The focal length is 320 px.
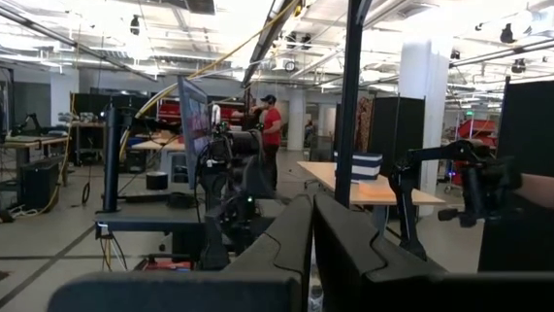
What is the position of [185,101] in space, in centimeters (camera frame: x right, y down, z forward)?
(-34.4, -20.6, 119.3)

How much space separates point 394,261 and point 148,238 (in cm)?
344.4

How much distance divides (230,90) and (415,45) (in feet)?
9.751

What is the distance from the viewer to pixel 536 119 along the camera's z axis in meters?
2.043

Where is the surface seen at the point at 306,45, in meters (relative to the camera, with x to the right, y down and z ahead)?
(0.478, -1.818, 5.123)

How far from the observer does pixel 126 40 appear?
16.191ft

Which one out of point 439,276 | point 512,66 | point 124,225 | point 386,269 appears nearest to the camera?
point 439,276

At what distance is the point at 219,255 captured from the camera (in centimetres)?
84.9

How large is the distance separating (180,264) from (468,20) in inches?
169.00

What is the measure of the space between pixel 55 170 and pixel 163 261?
2.808 meters

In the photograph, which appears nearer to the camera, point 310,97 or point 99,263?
point 99,263

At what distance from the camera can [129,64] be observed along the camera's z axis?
513.9 centimetres

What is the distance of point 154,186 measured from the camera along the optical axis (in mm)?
1482

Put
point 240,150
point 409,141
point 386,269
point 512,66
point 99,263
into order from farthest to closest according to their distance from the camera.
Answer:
1. point 512,66
2. point 409,141
3. point 99,263
4. point 240,150
5. point 386,269

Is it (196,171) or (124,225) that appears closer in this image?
(196,171)

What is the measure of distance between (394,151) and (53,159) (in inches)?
165.82

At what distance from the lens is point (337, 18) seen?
461.2 centimetres

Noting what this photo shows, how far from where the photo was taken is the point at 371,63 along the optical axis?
4.947 m

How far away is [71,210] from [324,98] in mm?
3985

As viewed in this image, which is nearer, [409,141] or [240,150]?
[240,150]

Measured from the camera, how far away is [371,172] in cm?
258.4

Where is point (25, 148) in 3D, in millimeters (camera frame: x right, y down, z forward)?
(-2962, -93, 3733)

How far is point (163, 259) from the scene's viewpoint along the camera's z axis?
6.978ft
